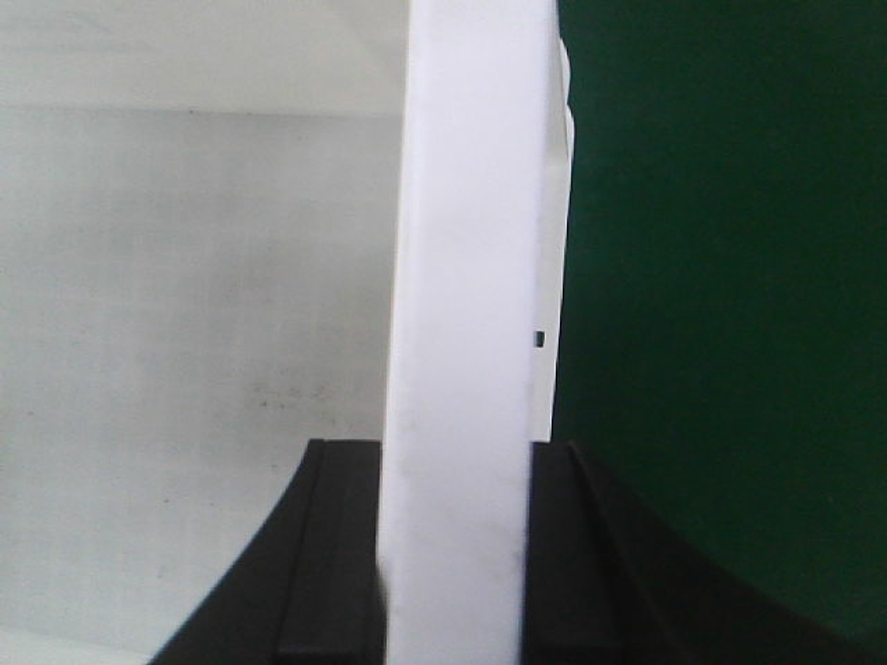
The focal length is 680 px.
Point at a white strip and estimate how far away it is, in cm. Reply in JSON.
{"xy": [460, 373], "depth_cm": 8.5}
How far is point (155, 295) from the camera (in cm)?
33.4
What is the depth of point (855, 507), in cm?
35.4
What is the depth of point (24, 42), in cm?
26.3
